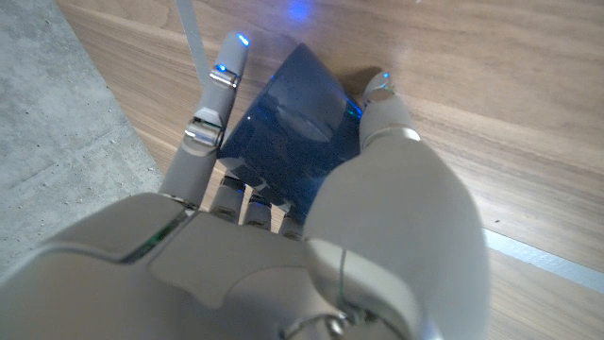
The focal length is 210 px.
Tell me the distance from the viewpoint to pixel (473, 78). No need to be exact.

4 in.

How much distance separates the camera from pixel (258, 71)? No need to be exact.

6 in.

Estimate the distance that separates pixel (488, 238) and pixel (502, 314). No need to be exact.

4 in.

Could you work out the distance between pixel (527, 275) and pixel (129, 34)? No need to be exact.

15 in.

